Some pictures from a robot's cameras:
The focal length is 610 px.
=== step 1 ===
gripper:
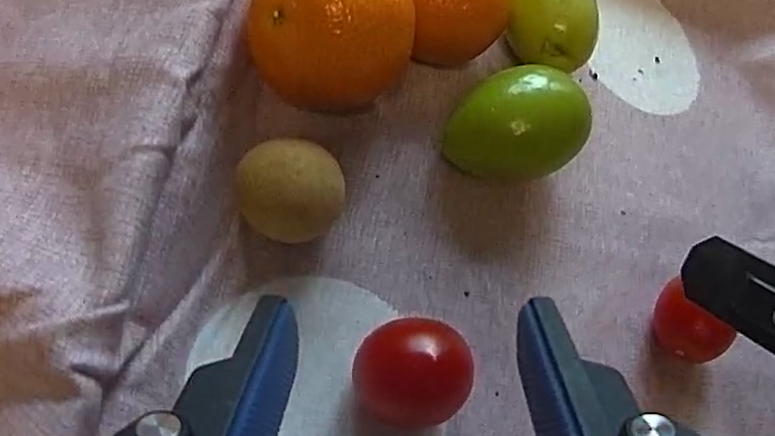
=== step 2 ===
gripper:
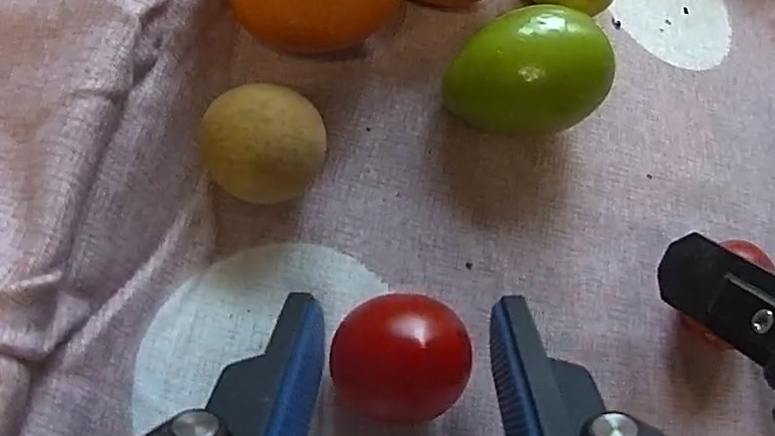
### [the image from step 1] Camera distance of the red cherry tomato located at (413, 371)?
It's 12 cm away.

